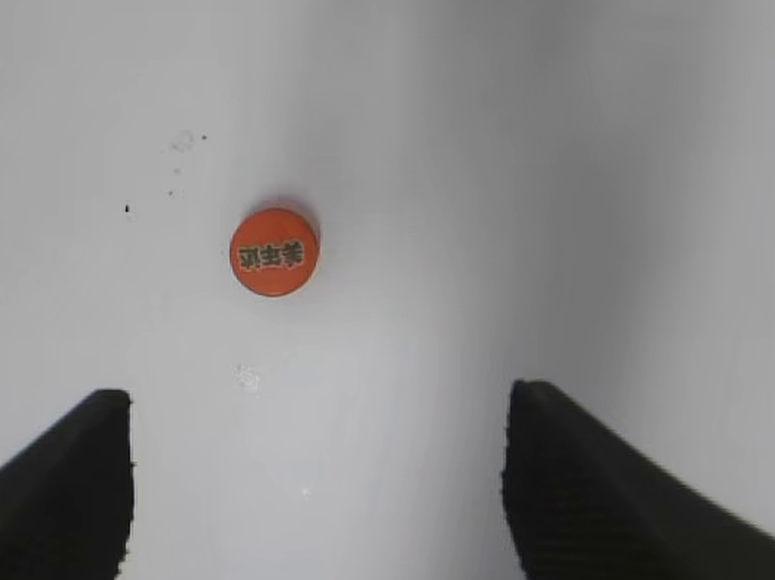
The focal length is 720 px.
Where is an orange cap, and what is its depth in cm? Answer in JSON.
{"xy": [274, 247], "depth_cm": 23.4}
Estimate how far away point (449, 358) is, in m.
0.247
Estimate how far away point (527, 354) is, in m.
0.244
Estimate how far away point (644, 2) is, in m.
0.220
